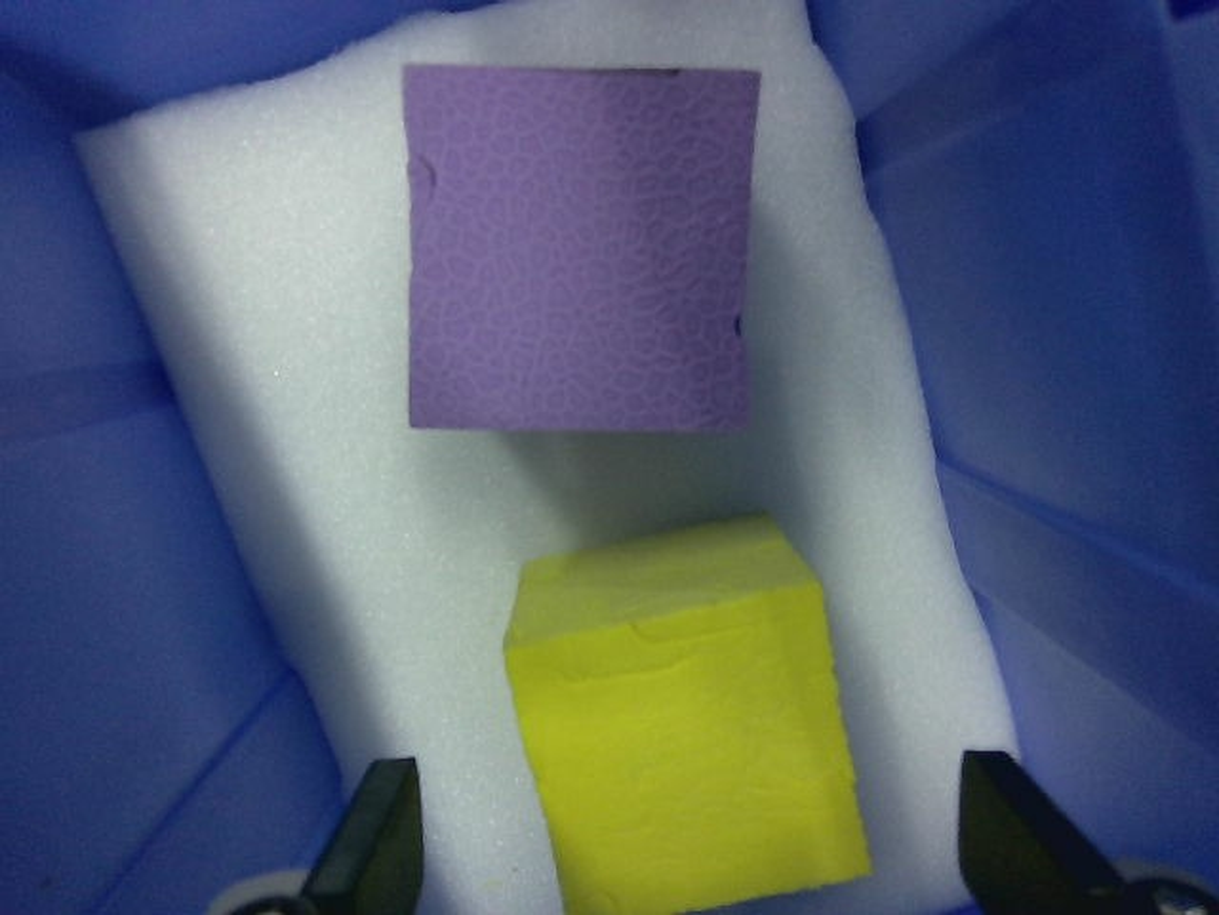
[INFO] the purple block seen at 581,250 - width: 5.6 cm.
[INFO] Euclidean distance the purple block seen at 581,250 to the yellow block seen at 684,732: 9.0 cm.
